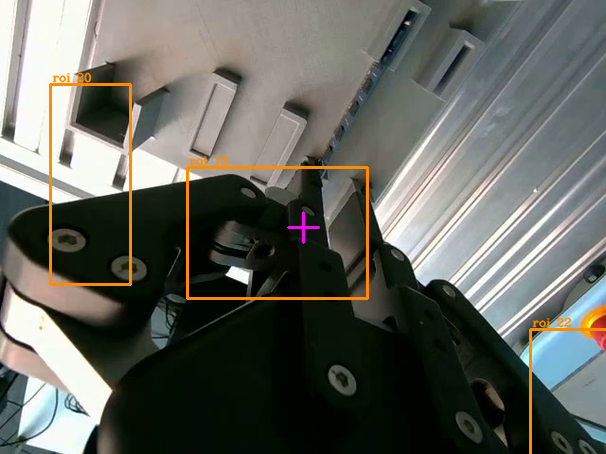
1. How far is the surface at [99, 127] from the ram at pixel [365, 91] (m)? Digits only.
0.162
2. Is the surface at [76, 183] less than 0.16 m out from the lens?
Nope
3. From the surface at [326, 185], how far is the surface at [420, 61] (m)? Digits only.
0.101
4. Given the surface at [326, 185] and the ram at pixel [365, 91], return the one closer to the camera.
ram at pixel [365, 91]
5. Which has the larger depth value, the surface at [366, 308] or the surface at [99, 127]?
surface at [99, 127]
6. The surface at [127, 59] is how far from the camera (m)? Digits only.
0.230
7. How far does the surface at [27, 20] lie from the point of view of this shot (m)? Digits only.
0.225
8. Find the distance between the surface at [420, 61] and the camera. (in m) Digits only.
0.227
